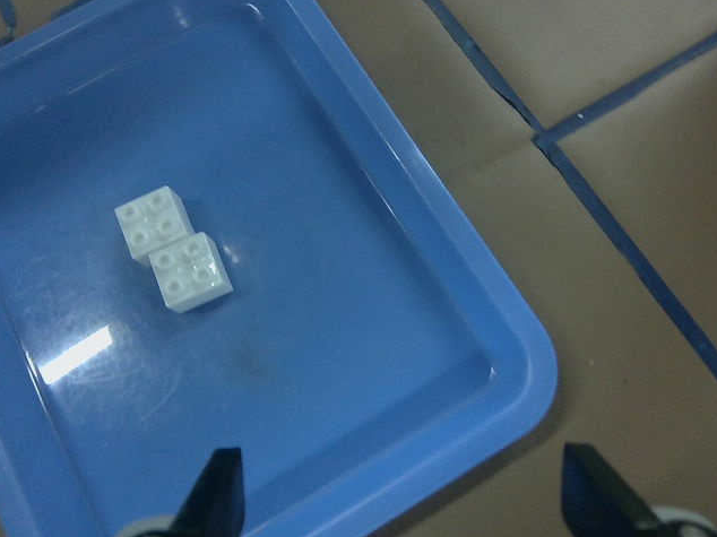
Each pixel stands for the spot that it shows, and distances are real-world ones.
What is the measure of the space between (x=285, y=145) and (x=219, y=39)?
0.289 ft

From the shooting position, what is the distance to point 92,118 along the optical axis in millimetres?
326

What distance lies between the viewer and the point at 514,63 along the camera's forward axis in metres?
0.316

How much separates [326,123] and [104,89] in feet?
0.474

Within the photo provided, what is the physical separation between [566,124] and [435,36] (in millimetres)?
97

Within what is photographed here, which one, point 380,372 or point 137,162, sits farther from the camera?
point 137,162

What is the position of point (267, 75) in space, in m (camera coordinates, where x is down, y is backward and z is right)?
(-0.120, -0.324, -0.056)

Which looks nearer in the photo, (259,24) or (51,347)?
(51,347)

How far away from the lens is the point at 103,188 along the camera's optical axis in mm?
314

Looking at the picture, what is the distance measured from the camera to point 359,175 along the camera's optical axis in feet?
0.997

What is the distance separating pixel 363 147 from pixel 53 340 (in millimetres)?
204

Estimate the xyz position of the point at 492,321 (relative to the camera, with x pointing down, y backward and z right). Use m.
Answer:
(0.026, -0.259, 0.067)

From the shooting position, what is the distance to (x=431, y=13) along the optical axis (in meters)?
0.329

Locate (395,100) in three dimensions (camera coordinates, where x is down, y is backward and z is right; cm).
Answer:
(-10.2, -31.6, 2.2)

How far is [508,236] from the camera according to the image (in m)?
0.290

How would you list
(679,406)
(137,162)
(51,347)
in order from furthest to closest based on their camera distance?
(137,162)
(51,347)
(679,406)

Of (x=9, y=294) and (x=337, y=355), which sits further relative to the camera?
(x=9, y=294)

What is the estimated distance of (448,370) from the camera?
0.900 ft

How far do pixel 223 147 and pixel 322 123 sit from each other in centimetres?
6.1

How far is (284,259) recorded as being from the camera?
0.295 meters

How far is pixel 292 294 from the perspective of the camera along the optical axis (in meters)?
0.290

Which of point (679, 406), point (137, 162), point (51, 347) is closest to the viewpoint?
point (679, 406)

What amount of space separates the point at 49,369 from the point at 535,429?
26.2cm
